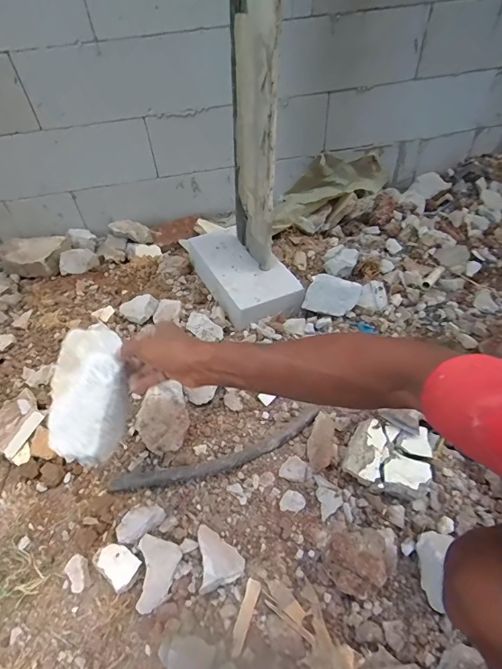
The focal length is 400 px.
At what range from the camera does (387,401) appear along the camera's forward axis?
445mm

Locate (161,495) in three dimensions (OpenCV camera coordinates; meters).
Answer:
(-0.187, 0.337, 0.829)

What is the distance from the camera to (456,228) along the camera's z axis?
1.41 metres

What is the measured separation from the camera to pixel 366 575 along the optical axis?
25.59 inches

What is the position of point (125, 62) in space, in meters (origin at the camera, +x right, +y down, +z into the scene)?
(-0.363, -0.788, 1.150)

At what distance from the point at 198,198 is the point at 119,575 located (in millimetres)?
1218

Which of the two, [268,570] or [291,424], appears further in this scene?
[291,424]

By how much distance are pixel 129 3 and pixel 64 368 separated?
105.4 cm

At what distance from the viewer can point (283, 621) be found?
2.133ft

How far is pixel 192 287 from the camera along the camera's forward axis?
1232 millimetres

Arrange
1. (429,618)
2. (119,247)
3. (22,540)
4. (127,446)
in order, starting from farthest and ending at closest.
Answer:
(119,247) > (127,446) > (22,540) > (429,618)

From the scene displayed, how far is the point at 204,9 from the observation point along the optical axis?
106.6cm

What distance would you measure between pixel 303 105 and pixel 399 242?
0.56 metres

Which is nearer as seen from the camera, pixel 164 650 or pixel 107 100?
pixel 164 650

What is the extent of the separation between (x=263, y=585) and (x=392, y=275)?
3.016 ft

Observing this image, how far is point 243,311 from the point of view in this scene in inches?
40.43

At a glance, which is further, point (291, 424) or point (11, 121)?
point (11, 121)

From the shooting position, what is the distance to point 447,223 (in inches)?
56.20

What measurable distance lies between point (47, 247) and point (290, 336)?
93.9 cm

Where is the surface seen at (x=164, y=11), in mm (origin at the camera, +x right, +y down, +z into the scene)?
(-235, -877, 1076)

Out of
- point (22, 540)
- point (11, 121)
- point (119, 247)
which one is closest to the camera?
point (22, 540)

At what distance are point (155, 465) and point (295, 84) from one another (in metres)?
1.47

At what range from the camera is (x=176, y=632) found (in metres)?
0.66
